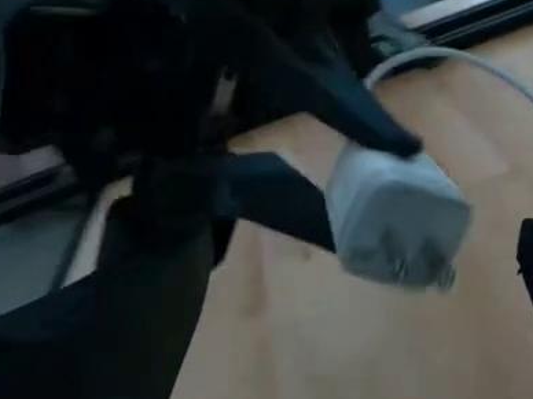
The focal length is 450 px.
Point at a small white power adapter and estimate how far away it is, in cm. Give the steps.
Position in the image: (400, 210)
Opposite edges: (328, 208), (465, 227)
Span in the image = sqrt((465 - 328)**2 + (227 - 208)**2) = 138 px
True span ~ 3.7 cm
Depth = focal length * true span / span in the image = 450 * 3.7 / 138 = 12.1 cm
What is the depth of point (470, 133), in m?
0.41
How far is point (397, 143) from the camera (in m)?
0.12
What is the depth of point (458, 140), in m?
0.41
